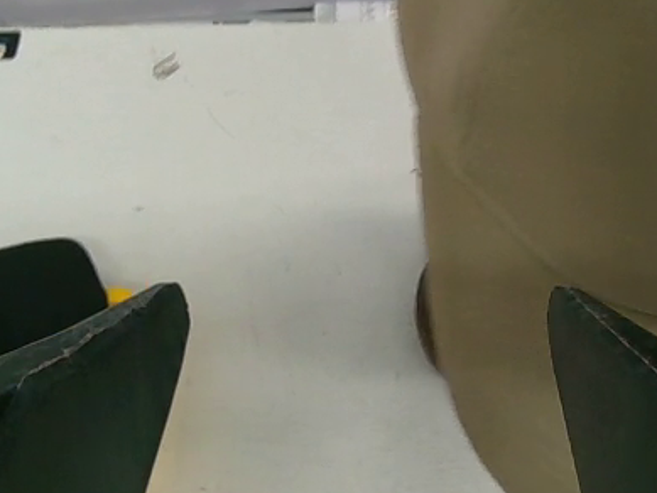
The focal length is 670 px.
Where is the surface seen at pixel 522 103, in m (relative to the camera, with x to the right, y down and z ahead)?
(0.048, -0.035, 0.159)

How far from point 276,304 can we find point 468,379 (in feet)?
1.16

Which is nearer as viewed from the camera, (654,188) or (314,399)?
(654,188)

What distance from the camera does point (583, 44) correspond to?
14.1 cm

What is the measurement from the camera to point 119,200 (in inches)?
24.01

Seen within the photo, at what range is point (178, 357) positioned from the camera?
0.502 ft

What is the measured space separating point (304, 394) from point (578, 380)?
42.3cm

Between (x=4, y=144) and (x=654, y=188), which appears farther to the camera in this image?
(x=4, y=144)

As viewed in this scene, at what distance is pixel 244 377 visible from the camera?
54.0cm

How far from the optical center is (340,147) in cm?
60.9

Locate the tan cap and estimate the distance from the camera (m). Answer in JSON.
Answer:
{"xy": [571, 154], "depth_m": 0.159}

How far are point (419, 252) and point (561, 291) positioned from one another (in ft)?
1.40

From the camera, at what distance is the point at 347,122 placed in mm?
618

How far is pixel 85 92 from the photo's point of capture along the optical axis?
0.66 metres

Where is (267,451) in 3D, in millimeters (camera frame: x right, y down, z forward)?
(-45, 157, 518)

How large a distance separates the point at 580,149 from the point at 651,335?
6.5 cm

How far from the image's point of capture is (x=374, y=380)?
529 mm

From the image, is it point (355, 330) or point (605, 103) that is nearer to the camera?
point (605, 103)
